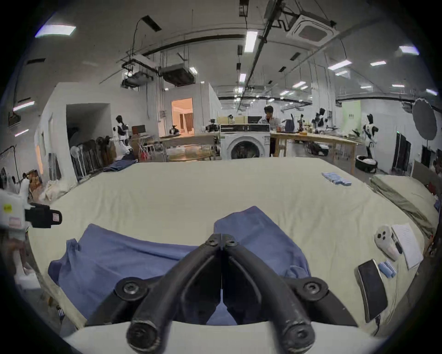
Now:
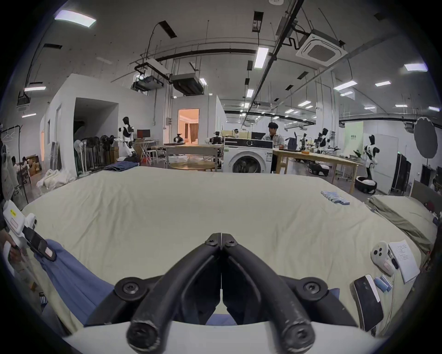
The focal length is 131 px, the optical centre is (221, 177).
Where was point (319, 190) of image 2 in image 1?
[319, 171]
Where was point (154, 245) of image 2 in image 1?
[157, 242]
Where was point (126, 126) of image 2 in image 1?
[120, 125]
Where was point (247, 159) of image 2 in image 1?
[245, 144]
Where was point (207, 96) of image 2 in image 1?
[199, 85]
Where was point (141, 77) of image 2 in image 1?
[130, 73]
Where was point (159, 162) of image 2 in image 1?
[158, 156]
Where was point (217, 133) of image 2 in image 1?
[212, 120]
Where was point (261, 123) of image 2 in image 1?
[256, 107]
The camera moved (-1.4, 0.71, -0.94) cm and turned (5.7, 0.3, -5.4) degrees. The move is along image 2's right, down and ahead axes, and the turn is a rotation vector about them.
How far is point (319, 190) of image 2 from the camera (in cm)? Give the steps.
In image 1: (319, 171)
Lens distortion: too large to triangulate
Depth ≈ 71.1 cm
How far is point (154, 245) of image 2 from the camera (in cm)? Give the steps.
In image 1: (157, 242)
Lens distortion: too large to triangulate
Depth ≈ 29.3 cm
